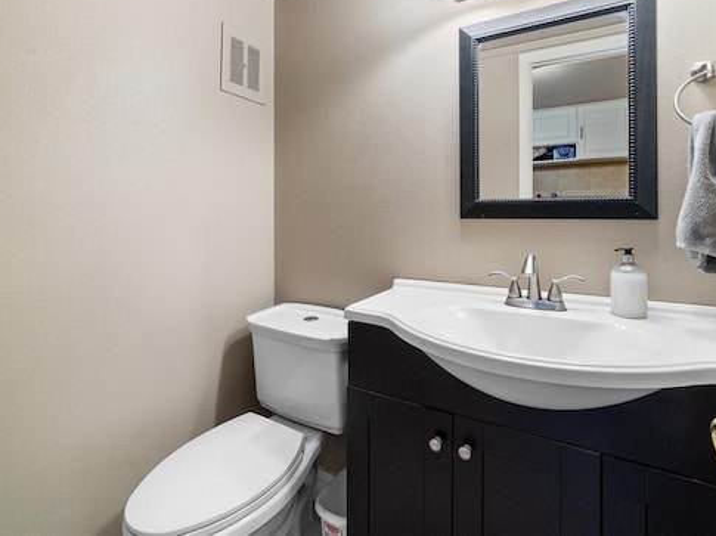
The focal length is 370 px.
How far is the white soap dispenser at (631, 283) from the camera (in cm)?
94.2
